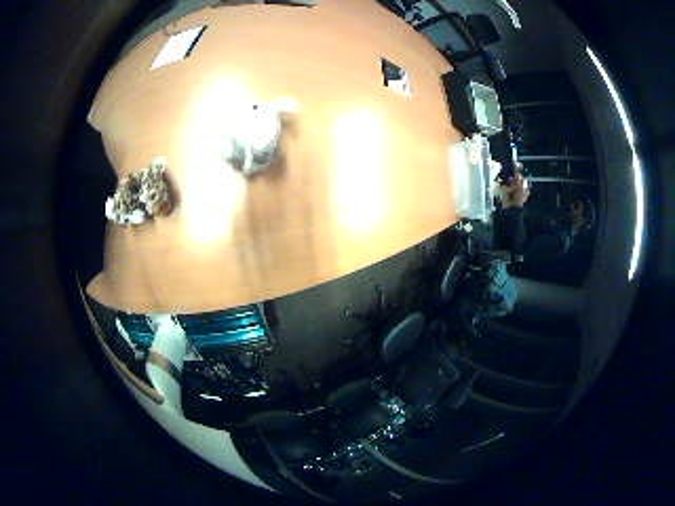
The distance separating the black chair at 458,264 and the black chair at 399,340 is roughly 42.7 inches.
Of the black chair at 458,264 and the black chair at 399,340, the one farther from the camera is the black chair at 458,264.
